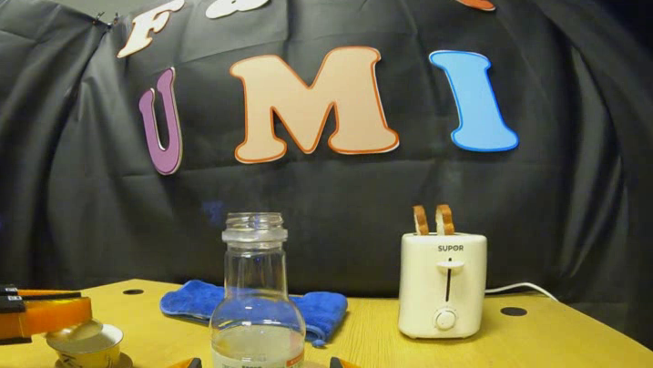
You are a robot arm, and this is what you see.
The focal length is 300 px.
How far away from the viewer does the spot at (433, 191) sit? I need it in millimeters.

Close to 583 millimeters.

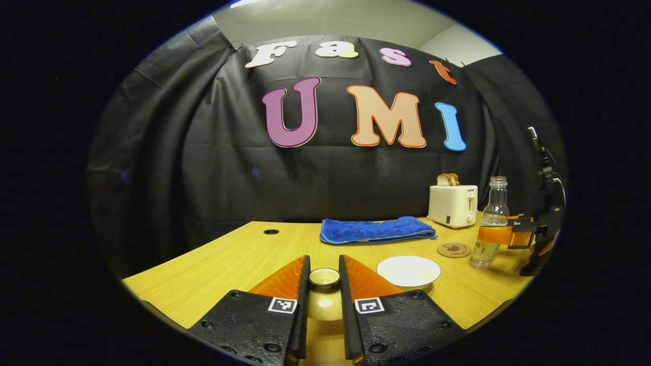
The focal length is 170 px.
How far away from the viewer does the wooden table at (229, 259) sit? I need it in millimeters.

Close to 257 millimeters.

